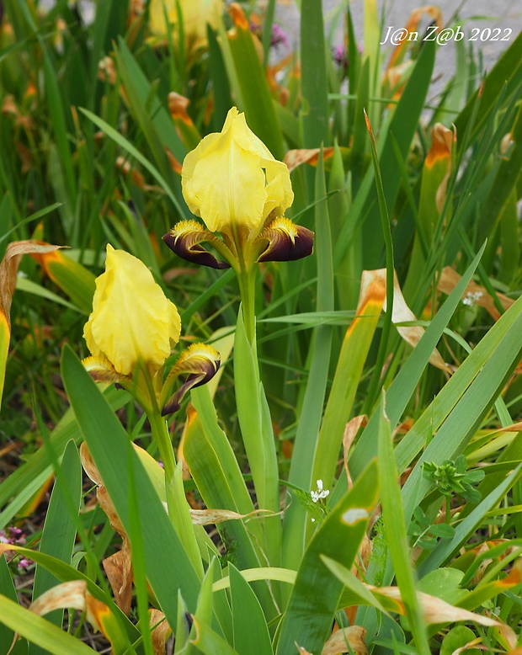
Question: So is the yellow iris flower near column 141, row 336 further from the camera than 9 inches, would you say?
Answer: yes

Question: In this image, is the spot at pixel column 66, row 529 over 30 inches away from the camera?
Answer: no

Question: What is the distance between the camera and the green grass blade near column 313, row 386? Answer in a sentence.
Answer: Looking through the camera, the green grass blade near column 313, row 386 is about 18.9 inches away.

